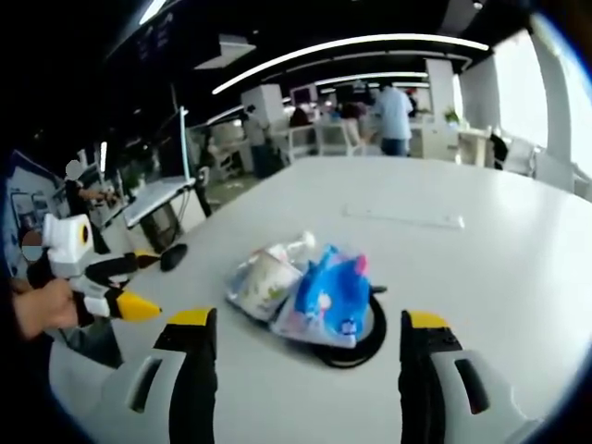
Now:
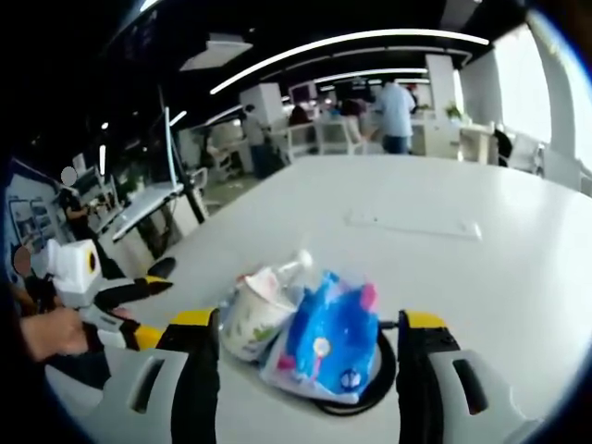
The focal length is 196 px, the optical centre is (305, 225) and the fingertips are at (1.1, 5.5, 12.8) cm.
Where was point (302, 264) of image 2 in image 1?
[306, 244]
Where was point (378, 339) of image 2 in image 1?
[370, 301]
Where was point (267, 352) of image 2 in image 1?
[277, 313]
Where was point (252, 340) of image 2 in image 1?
[267, 299]
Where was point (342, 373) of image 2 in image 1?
[342, 321]
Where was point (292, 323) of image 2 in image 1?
[300, 285]
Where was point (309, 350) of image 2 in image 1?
[314, 303]
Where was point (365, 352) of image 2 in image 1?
[360, 307]
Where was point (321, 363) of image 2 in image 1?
[324, 314]
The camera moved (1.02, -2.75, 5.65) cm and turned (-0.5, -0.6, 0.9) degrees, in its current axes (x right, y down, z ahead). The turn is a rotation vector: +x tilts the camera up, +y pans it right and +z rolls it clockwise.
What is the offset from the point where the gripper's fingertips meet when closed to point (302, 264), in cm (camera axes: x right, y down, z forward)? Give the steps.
Match in image 1: (306, 244)
Lens distortion: small
Without the rotation = (306, 244) rotated by (0.5, 0.6, -0.9) degrees = (308, 242)
Shift in y = 242 - 264 = -22 px
Pixels from centre = 242 - 225 = 17 px
Depth = (focal length · move down - pixels from centre · move ahead) / shift = (196 · (-2.75) - 17 · 5.65) / (-22) = (-539 - 96.05) / (-22) = -635.05 / (-22) = 28.9 cm
Right of the camera = (x - centre x) · depth / focal length = (302 - 305) · 28.9 / 196 = -0.4 cm
Down from the camera = (y - centre y) · depth / focal length = (264 - 225) · 28.9 / 196 = 5.8 cm
From the fingertips = (right, down, depth) - fingertips = (-0.4, 5.8, 28.9) - (1.1, 5.5, 12.8) = (-1.5, 0.3, 16.1) cm
Would the fingertips close on that exact spot? no
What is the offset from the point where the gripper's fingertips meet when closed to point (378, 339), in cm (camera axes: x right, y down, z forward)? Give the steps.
Match in image 1: (370, 301)
Lens distortion: too large to triangulate
Depth ≈ 18.4 cm
Right of the camera ≈ 8.4 cm
Down from the camera ≈ 13.1 cm
From the fingertips = (right, down, depth) - fingertips = (8.4, 13.1, 18.4) - (1.1, 5.5, 12.8) = (7.3, 7.6, 5.6) cm
Would the fingertips close on that exact spot? no
